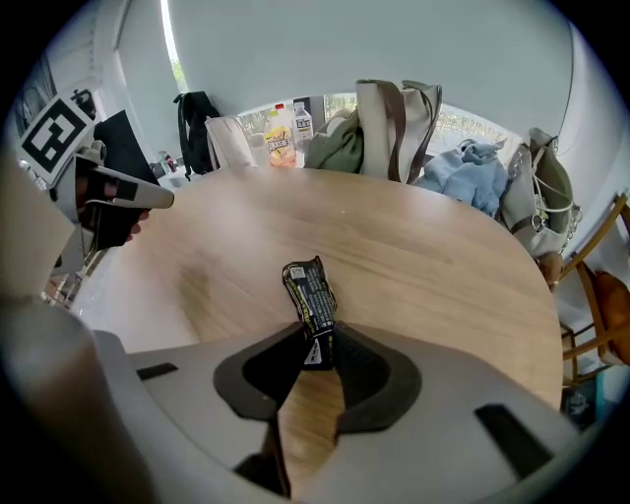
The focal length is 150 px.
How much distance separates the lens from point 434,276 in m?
0.124

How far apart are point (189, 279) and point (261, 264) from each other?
103mm

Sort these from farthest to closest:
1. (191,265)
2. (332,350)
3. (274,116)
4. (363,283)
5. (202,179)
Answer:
1. (202,179)
2. (274,116)
3. (191,265)
4. (363,283)
5. (332,350)

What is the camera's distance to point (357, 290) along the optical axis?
12.7cm

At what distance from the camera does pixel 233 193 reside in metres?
0.284

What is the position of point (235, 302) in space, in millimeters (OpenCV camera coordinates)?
(-79, 50, 130)

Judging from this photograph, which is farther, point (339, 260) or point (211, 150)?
point (211, 150)

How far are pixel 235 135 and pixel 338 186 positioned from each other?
50.4 centimetres

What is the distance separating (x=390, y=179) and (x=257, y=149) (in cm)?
47.9

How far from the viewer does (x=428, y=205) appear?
19.3 centimetres

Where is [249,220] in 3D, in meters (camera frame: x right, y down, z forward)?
(-0.102, -0.045, 0.210)

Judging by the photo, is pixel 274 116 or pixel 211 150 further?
pixel 211 150

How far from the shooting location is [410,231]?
163mm

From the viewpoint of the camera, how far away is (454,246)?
0.142 meters

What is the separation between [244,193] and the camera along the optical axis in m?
0.275

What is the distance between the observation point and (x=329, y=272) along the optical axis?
0.141 m

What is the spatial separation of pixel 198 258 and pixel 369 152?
377 mm

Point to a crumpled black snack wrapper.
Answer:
[310, 295]
